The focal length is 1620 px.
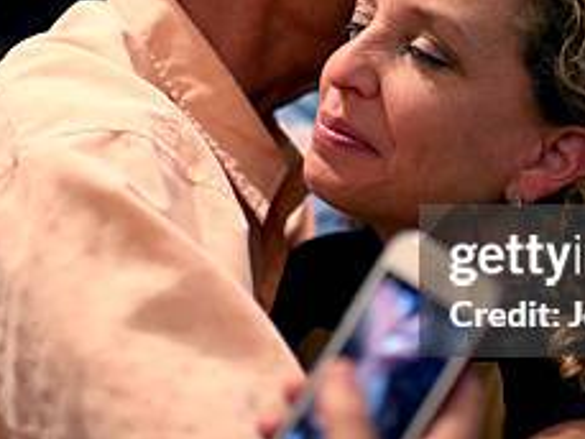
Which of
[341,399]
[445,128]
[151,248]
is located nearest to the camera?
[341,399]

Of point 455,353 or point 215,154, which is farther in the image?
point 215,154

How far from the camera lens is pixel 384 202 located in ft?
4.77

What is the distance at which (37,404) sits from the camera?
47.1 inches

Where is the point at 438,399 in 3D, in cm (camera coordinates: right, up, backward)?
(9, -11, -102)

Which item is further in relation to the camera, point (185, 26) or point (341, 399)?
point (185, 26)

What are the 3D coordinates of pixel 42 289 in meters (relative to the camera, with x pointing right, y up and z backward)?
(-0.18, -0.05, -1.20)

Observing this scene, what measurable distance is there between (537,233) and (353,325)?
0.41 metres

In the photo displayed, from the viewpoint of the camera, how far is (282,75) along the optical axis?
5.55ft

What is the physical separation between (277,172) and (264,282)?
113 millimetres

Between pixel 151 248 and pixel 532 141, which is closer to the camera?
pixel 151 248

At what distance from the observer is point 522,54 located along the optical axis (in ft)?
4.64

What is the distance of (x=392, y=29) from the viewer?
145cm

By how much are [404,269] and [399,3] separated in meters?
0.43

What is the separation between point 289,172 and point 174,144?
0.97 feet

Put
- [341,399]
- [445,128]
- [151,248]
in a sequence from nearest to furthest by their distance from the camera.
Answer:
[341,399] < [151,248] < [445,128]

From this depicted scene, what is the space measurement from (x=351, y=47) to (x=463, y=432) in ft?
1.88

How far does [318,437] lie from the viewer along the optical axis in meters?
1.04

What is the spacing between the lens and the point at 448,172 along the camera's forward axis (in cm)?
144

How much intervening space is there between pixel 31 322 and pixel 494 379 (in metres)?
0.39

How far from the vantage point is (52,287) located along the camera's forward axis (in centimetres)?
119

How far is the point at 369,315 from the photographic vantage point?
41.2 inches

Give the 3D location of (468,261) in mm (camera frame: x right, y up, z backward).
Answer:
(142, -34, -1307)
